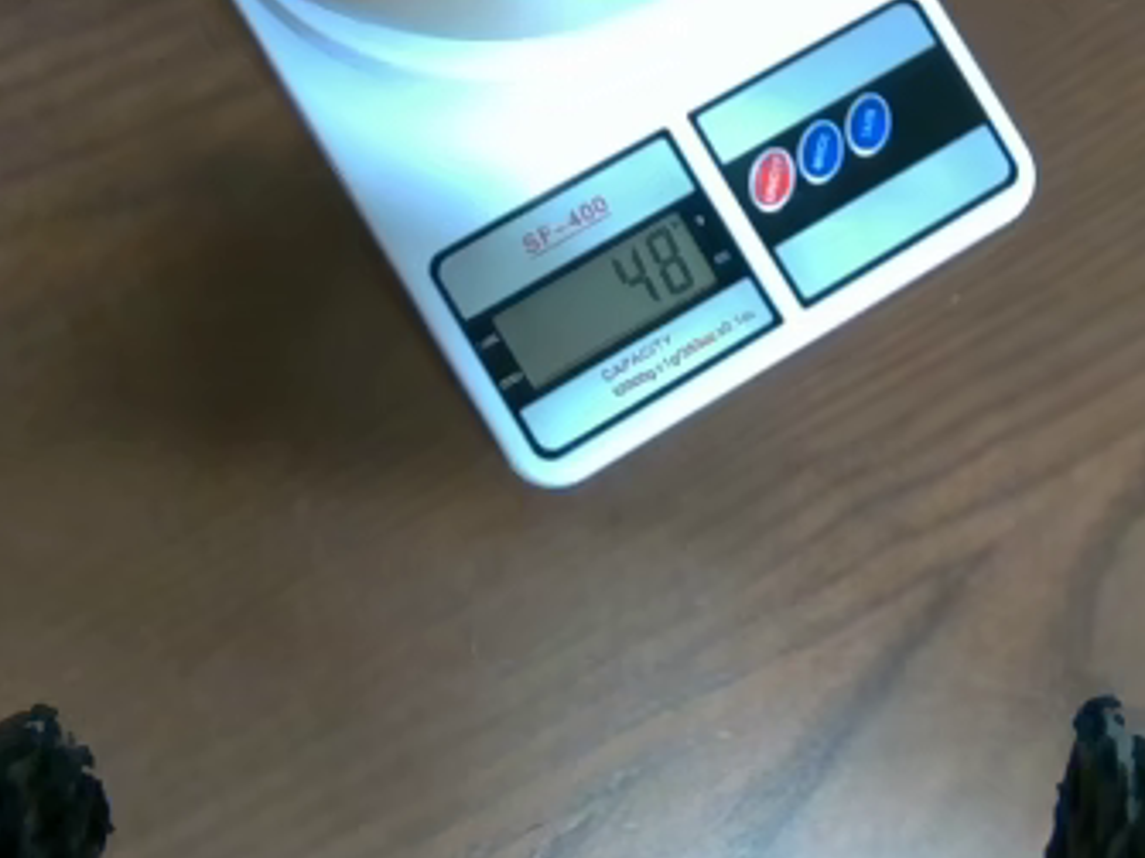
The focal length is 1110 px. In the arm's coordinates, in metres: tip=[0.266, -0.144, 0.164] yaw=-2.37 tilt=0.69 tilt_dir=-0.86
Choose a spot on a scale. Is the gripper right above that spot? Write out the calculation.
Scale: at (647, 264)
Going straight down, the gripper lands at: (549, 713)
Offset right in the picture ≈ 0.022 m
Offset up in the picture ≈ 0.106 m
Picture right, in the arm's axes = (cos(yaw), sin(yaw)) = (cos(-2.37), sin(-2.37)) = (-0.717, -0.697)
Picture up, in the arm's axes = (-sin(yaw), cos(yaw)) = (0.697, -0.717)
Move = offset right * picture right + offset up * picture up = 0.022 * (-0.717, -0.697) + 0.106 * (0.697, -0.717) = (0.058, -0.091) m
Target = tip + move = (0.266, -0.144) + (0.058, -0.091) = (0.324, -0.235) m
Length of the move = sqrt(0.058^2 + (-0.091)^2) = 0.108 m
Lined up (within 0.02 m)? 0.108 >= 0.02, so no
